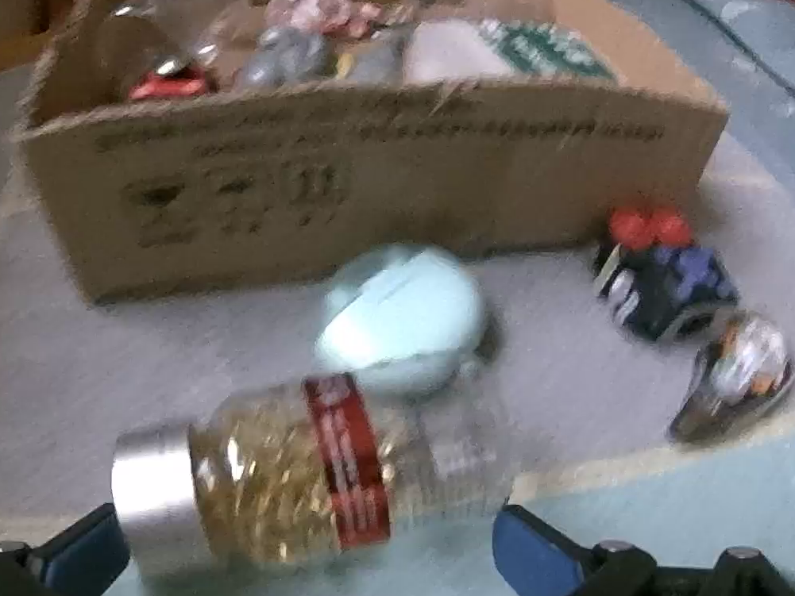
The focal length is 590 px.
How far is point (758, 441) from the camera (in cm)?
17.7
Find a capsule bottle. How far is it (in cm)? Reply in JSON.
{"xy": [311, 472], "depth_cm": 12.6}
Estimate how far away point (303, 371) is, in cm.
19.0
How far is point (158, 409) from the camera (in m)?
0.182
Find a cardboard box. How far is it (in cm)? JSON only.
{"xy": [358, 187], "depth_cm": 18.0}
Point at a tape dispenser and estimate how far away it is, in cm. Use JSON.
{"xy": [731, 379], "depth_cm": 18.1}
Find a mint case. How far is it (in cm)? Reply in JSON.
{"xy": [399, 327], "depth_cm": 17.5}
